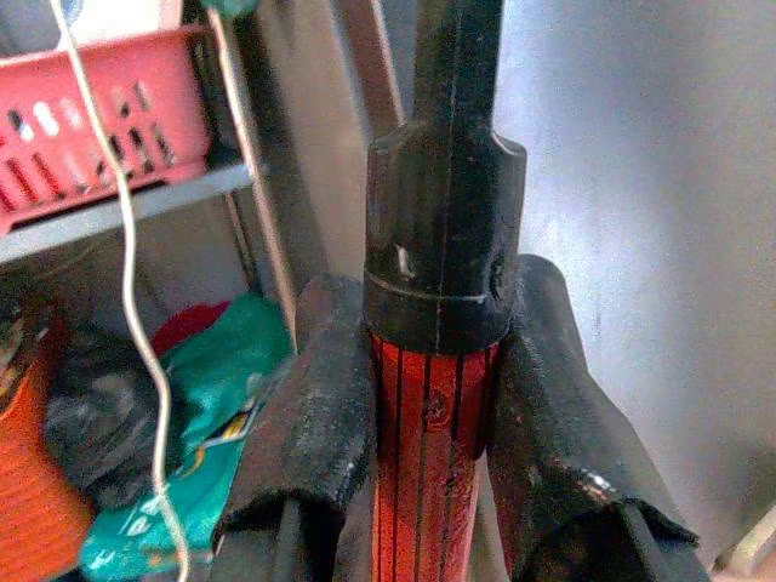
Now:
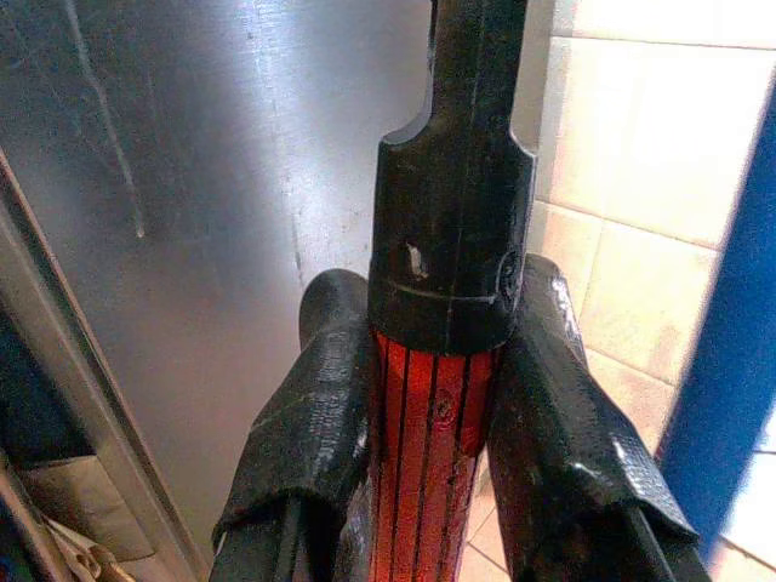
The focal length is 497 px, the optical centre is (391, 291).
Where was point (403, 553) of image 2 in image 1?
moved
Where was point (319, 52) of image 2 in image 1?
[638, 171]
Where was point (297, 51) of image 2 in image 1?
[623, 173]
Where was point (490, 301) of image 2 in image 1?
on the gripper
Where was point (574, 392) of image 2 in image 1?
on the gripper
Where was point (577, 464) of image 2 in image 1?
on the gripper
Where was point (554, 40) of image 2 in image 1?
out of view
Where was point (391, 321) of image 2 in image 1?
on the gripper
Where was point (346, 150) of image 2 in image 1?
[647, 243]
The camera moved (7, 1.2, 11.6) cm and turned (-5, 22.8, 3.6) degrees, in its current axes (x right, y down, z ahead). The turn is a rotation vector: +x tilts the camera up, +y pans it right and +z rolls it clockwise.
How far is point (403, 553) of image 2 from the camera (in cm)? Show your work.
Match in image 1: it moved, so can't triangulate
Estimated depth ~ 9.9 cm
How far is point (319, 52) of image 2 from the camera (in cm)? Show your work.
Match in image 1: (638, 171)
Lens distortion: small
Without the rotation = (638, 171) rotated by (5, -22.8, -3.6) degrees = (417, 130)
Shift in x = 417 - 319 = 98 px
Pixels from centre = 417 - 391 = 26 px
Depth = (focal length * move right - pixels from centre * move ahead) / shift = (497 * 7 - 26 * 11.6) / 98 = (3479 - 301.6) / 98 = 3177.4 / 98 = 32.4 cm
